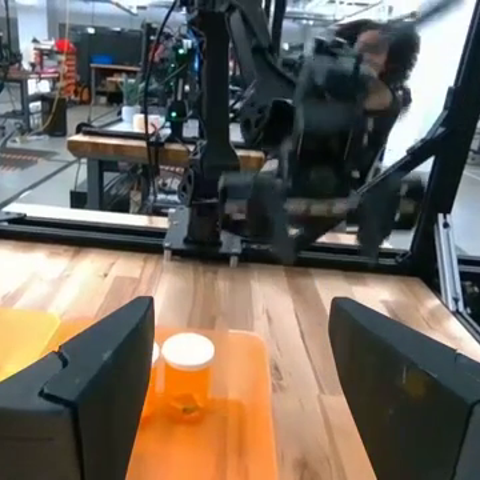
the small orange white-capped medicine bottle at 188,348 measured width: 4.1 cm.
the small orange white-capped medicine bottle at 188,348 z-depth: 37.9 cm.
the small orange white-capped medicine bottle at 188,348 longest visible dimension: 8.0 cm.
